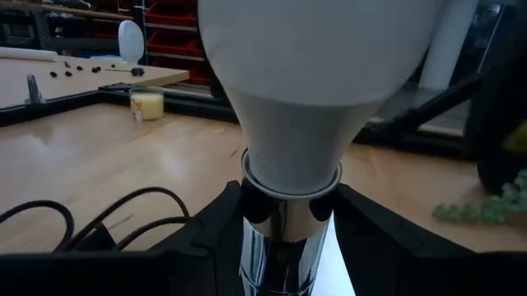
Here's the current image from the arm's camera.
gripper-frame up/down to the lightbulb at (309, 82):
up by 4.9 cm
